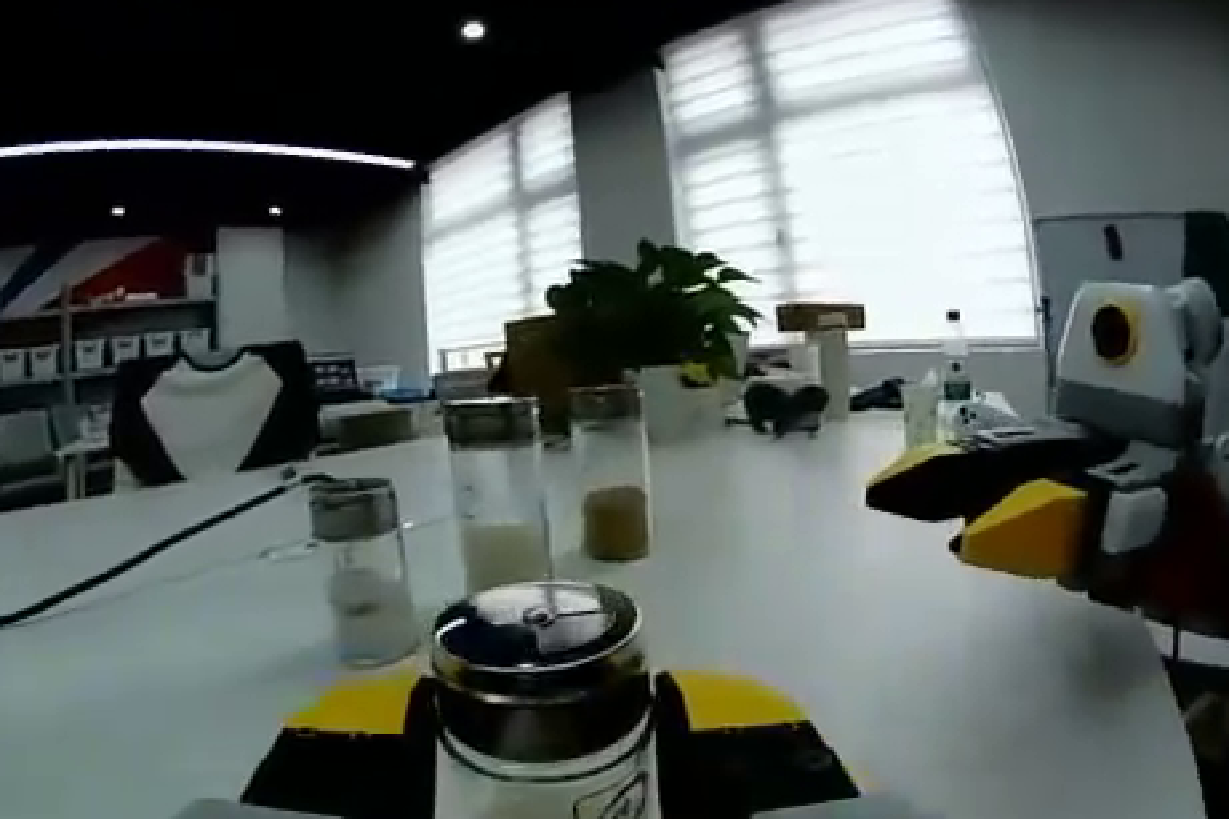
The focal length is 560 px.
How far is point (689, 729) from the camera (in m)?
0.084
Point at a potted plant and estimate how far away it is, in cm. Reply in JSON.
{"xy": [659, 316], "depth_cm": 96.2}
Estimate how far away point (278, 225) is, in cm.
472.4
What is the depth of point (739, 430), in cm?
101.9
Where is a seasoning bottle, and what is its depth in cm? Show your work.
Position in the image: (606, 420)
Edge pixels: (579, 476), (648, 469)
Span in the image = √((648 - 579)² + (476 - 469)²) = 69 px
Actual span ≈ 5.0 cm
Depth = focal length × actual span / span in the image = 560 × 5.0 / 69 = 40.6 cm
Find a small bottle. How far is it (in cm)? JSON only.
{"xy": [353, 513], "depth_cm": 25.5}
